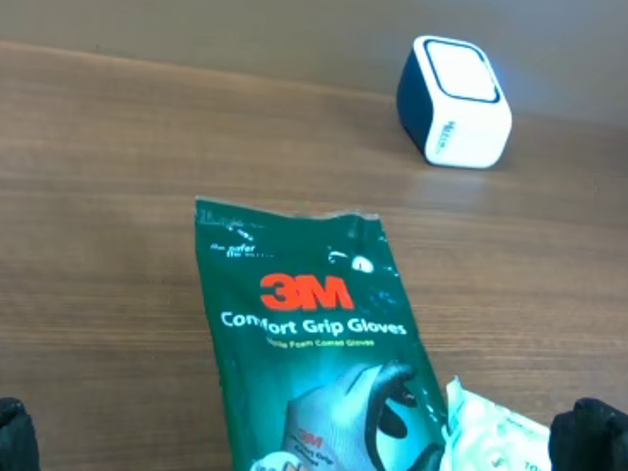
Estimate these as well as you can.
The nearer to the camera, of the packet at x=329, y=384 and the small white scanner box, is the packet.
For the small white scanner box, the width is 109 millimetres.
